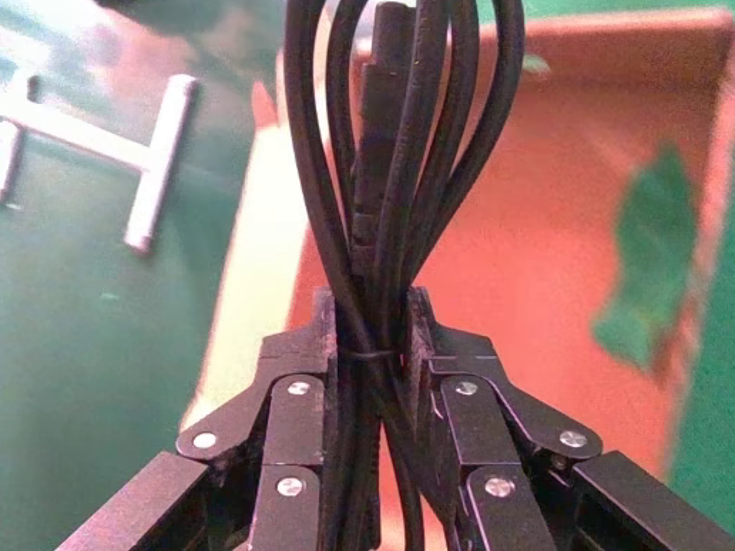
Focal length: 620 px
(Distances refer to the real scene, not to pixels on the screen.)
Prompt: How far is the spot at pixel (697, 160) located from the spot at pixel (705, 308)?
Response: around 7.6 centimeters

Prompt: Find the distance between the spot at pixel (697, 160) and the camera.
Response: around 29.3 centimeters

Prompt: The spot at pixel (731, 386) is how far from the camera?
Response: around 24.8 centimeters

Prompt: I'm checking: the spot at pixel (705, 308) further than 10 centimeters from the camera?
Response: yep

